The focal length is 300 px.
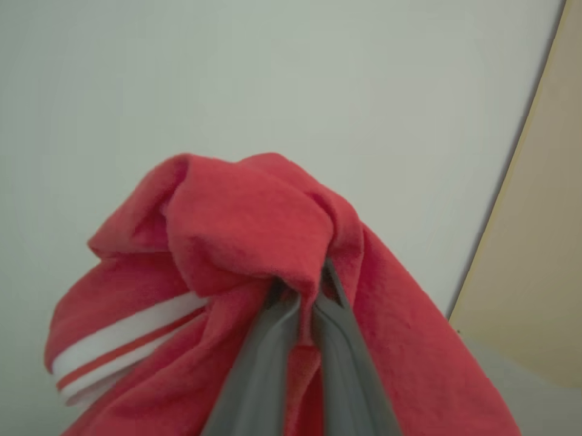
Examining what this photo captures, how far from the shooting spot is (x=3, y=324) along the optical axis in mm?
364

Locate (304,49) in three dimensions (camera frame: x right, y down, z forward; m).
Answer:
(0.021, -0.261, 0.475)

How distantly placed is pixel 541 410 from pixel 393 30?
652 mm

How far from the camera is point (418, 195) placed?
65.3 centimetres

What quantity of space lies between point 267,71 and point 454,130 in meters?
0.442

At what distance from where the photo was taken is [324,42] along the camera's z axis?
0.488 metres

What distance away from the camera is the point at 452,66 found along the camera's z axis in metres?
0.596

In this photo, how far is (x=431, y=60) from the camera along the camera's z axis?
57.3 centimetres

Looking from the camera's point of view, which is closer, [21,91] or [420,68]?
[21,91]

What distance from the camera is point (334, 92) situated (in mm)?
520

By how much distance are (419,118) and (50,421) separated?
2.708 feet

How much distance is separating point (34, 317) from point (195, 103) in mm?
352

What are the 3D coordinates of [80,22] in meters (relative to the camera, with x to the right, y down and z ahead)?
(-0.228, -0.212, 0.334)

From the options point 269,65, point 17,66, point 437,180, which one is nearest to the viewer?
point 17,66

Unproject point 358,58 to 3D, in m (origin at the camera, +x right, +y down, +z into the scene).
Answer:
(0.116, -0.275, 0.521)

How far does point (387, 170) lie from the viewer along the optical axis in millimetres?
601

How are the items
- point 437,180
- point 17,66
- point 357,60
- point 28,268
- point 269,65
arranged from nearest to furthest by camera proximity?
point 17,66 → point 28,268 → point 269,65 → point 357,60 → point 437,180

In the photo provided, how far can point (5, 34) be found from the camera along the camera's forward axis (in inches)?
12.02

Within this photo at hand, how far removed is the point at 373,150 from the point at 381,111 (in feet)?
0.236

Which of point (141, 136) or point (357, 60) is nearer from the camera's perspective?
point (141, 136)

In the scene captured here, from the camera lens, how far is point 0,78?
1.023 ft

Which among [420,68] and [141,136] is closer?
[141,136]

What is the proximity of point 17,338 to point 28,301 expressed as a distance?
0.056 metres
